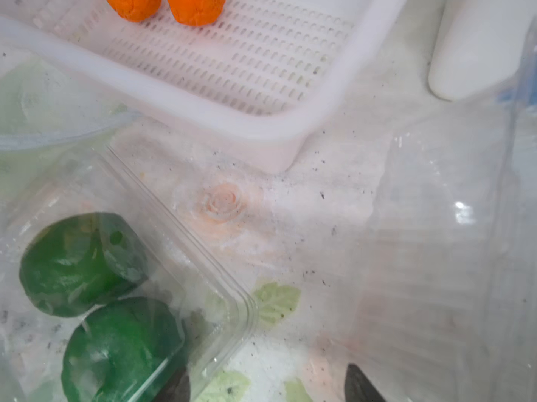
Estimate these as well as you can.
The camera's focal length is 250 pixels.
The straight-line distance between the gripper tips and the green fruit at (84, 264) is 14.3 cm.
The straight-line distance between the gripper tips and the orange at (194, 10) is 31.9 cm.
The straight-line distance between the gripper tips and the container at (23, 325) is 23.9 cm.
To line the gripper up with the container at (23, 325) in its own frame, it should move 20.6 cm to the left and 7.4 cm down.
